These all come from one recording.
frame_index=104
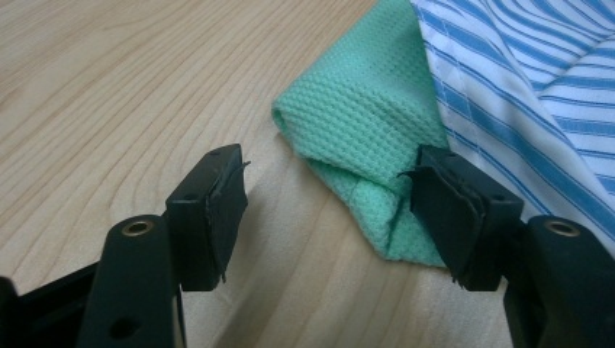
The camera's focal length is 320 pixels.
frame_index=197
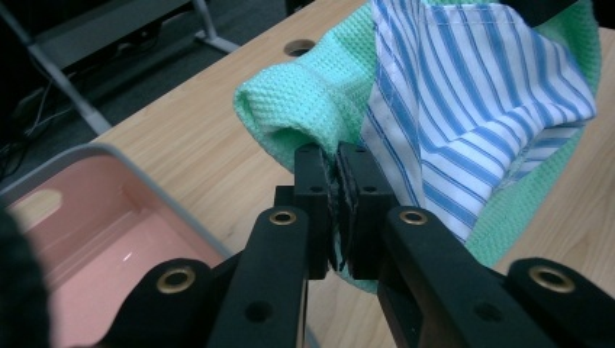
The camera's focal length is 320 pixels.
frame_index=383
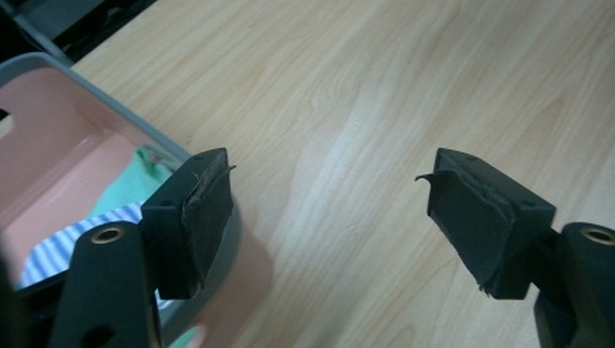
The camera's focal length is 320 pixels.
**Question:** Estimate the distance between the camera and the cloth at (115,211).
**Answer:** approximately 8.6 in

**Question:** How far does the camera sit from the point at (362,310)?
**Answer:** approximately 7.3 in

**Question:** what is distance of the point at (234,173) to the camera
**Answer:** approximately 10.1 in

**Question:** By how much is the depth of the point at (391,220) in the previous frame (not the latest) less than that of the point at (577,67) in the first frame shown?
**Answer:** 2.0 in

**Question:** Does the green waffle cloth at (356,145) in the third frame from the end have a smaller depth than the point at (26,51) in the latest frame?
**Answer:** yes

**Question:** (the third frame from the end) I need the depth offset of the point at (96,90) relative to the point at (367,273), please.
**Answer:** approximately 1.3 in

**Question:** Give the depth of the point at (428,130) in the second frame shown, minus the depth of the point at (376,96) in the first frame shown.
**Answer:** 1.0 in

